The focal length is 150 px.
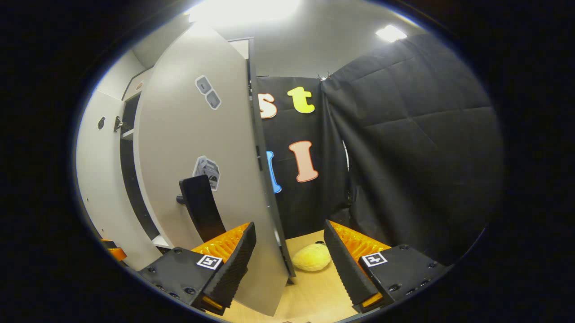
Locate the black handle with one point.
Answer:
(200,206)

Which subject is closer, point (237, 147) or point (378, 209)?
point (237, 147)

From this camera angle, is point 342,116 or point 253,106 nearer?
point 253,106

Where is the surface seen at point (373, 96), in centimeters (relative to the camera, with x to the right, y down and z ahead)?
(49.6, -45.1, 63.3)

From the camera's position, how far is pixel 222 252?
80mm

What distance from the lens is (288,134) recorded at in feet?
3.097

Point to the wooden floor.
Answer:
(314, 296)

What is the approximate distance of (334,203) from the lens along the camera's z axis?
1005 mm

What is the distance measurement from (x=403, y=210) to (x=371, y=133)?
540mm

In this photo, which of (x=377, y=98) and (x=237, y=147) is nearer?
(x=237, y=147)

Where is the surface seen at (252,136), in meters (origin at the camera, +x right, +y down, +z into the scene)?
(-0.073, -0.066, 0.285)

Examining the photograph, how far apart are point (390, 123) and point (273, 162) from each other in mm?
740

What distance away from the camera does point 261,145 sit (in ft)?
0.961

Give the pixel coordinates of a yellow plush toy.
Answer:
(312, 262)

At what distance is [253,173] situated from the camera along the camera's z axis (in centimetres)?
28.7

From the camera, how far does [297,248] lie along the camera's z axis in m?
0.696

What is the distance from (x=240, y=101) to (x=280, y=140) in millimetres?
665

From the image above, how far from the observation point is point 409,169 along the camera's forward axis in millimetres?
531

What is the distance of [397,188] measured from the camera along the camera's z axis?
24.17 inches

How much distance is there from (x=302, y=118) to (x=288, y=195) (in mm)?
619
